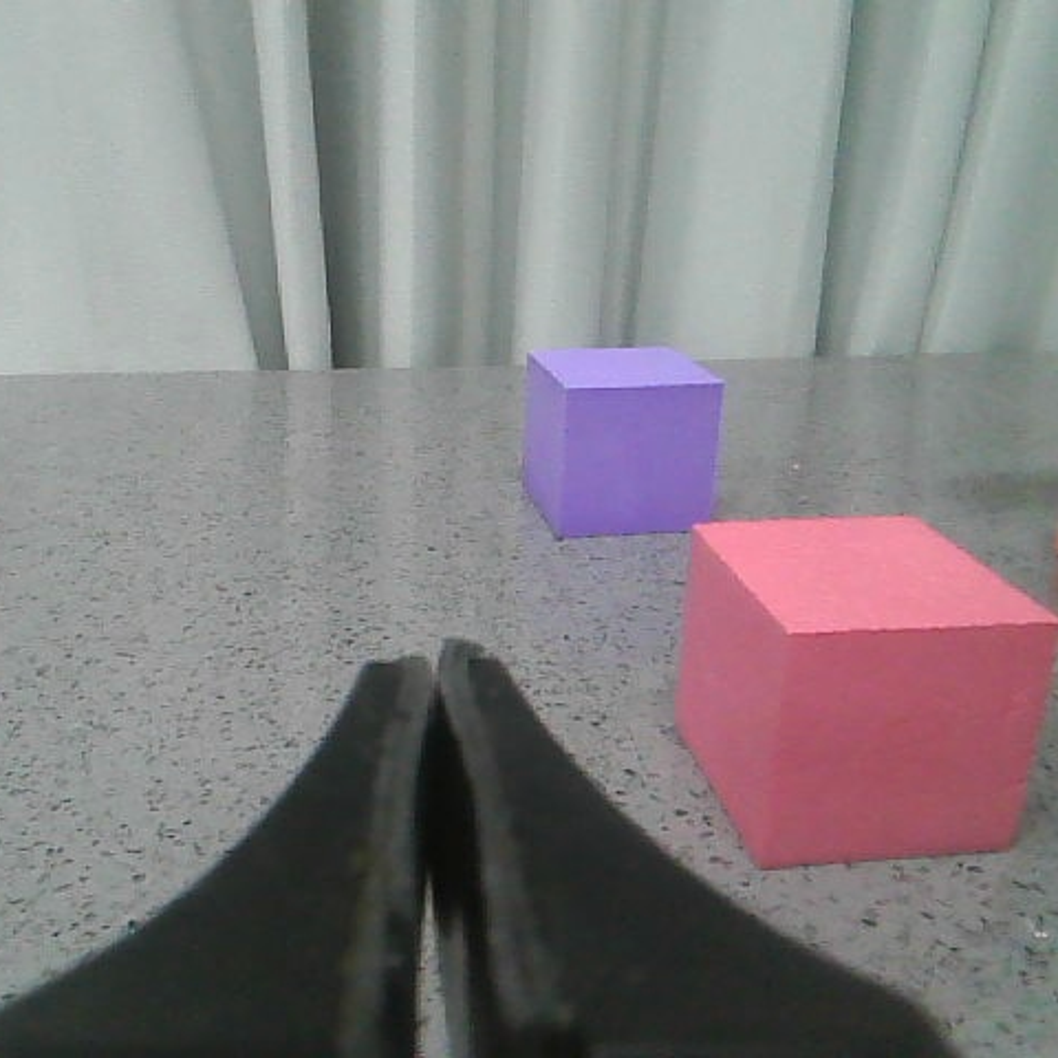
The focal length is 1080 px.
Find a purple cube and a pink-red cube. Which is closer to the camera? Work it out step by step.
Purple cube: at (620, 419), depth ≈ 40.4 cm
Pink-red cube: at (865, 677), depth ≈ 23.2 cm
Compare the depths: 23.2 < 40.4
Closer to the camera: pink-red cube
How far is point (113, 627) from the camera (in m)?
0.35
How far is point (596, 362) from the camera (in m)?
0.43
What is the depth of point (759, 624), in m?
0.24
